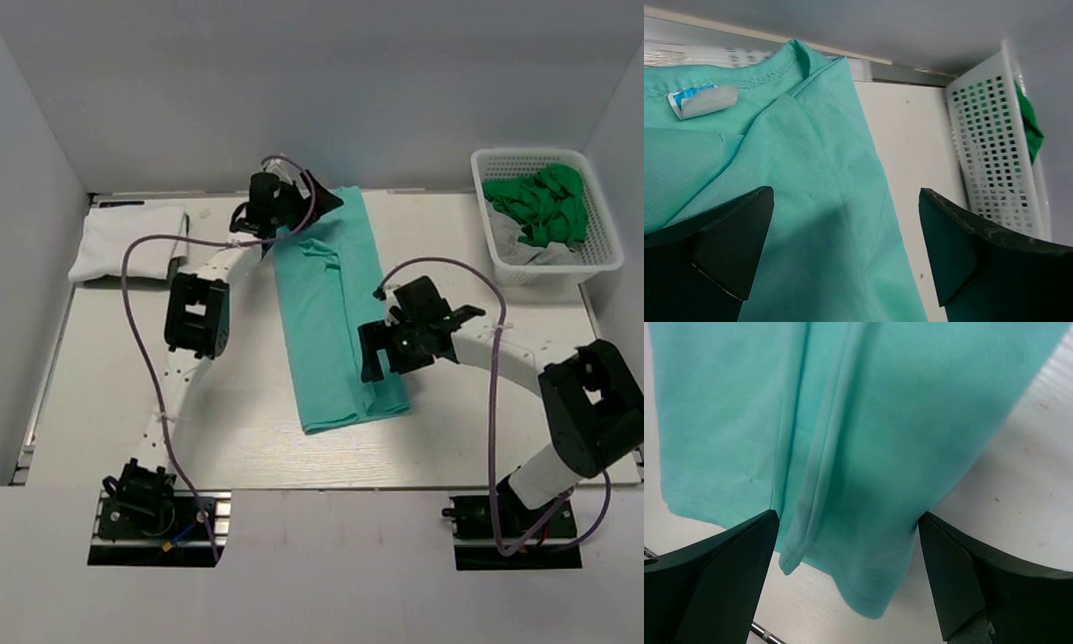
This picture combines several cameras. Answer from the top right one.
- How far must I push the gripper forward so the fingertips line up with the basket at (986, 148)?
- About 19.6 centimeters.
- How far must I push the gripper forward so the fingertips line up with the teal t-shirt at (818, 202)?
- About 0.9 centimeters.
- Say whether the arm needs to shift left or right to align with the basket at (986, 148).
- Right.
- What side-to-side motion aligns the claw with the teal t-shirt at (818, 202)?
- Left 1.7 centimeters.
